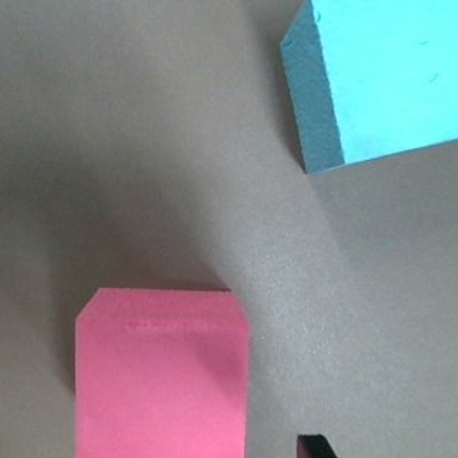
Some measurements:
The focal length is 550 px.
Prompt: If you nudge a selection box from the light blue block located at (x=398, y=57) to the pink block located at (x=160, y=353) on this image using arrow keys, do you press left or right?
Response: left

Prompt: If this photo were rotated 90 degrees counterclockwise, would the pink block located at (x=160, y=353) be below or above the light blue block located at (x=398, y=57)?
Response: below

